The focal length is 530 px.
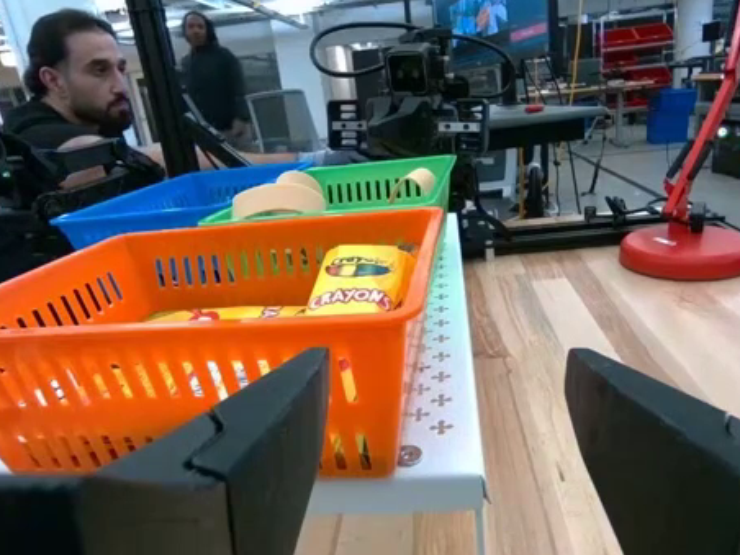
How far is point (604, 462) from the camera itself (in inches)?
3.43

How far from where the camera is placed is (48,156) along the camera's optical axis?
0.806 meters

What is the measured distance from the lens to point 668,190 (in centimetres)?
63.3

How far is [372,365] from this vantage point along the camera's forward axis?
5.22 inches

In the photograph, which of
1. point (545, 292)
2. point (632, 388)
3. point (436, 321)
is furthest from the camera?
point (545, 292)

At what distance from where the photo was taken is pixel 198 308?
0.812 ft

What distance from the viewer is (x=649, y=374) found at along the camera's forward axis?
1.391 feet

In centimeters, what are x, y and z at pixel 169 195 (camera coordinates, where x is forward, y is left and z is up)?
(40.9, 15.0, 6.2)

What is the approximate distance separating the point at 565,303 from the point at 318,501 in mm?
473

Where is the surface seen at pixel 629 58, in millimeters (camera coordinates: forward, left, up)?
(5701, -2868, 2422)

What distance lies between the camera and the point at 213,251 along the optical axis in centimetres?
24.1

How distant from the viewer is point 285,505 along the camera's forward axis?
8.0cm

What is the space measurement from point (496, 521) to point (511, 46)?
102.9 cm

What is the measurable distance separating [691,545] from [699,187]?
16.762 ft

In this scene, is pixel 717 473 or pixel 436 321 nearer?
pixel 717 473

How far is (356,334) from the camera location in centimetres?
12.9

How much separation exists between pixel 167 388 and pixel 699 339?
1.549ft

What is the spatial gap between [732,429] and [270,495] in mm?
62

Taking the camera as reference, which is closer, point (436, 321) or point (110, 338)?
point (110, 338)

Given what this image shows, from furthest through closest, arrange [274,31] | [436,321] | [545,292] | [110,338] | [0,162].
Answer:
[274,31] → [0,162] → [545,292] → [436,321] → [110,338]

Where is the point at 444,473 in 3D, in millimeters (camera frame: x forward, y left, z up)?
(153, -22, -57)
